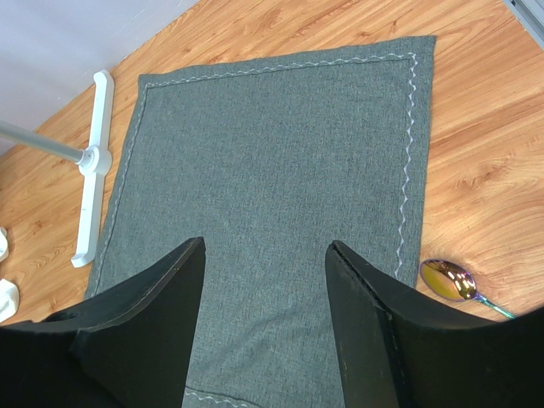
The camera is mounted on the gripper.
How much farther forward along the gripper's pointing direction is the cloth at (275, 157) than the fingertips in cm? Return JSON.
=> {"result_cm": 27.4}
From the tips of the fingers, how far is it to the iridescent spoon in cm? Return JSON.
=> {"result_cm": 26.7}
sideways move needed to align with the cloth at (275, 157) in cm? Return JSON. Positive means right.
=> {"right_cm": 1.4}
